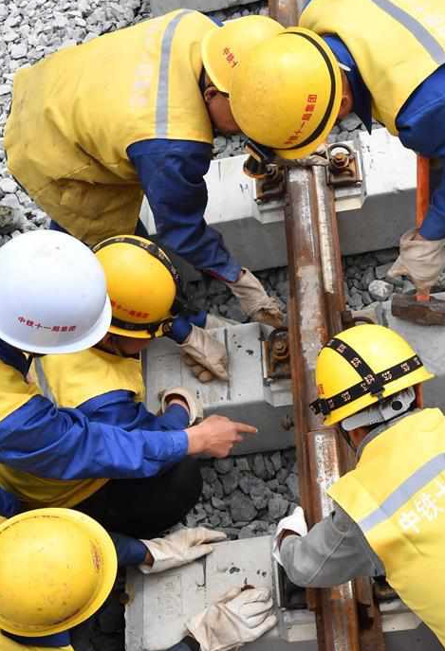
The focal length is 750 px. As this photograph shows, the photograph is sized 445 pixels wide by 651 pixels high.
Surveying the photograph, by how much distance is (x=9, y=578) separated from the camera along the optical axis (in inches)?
96.1

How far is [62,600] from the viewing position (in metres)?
2.51

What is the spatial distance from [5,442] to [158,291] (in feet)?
3.36

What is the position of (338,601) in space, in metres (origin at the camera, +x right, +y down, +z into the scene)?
(0.46, 1.10, 2.95)

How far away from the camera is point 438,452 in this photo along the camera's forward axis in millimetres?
2245

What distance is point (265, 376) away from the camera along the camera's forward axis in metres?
3.66

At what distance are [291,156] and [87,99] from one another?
0.94 meters

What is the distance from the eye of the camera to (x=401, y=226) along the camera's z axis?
4.11 m

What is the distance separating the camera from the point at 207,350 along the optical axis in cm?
372

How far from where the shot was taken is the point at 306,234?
12.6 feet

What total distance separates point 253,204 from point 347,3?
1.37 metres

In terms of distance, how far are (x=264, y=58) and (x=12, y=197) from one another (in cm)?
263

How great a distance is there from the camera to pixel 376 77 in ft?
9.20

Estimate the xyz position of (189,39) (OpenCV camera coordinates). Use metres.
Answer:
(-0.14, -1.24, 3.26)

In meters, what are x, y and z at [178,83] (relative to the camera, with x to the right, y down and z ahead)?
(-0.18, -1.01, 3.16)

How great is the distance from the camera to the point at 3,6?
18.8 ft

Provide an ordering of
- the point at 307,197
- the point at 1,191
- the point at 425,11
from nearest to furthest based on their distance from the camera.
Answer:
the point at 425,11 < the point at 307,197 < the point at 1,191

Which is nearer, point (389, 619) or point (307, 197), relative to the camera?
point (389, 619)

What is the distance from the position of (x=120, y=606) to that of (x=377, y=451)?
1.86m

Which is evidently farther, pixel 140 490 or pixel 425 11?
pixel 140 490

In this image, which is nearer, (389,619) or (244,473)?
(389,619)

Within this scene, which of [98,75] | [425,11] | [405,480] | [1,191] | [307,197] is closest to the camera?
[405,480]

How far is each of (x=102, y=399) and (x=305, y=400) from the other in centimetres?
91
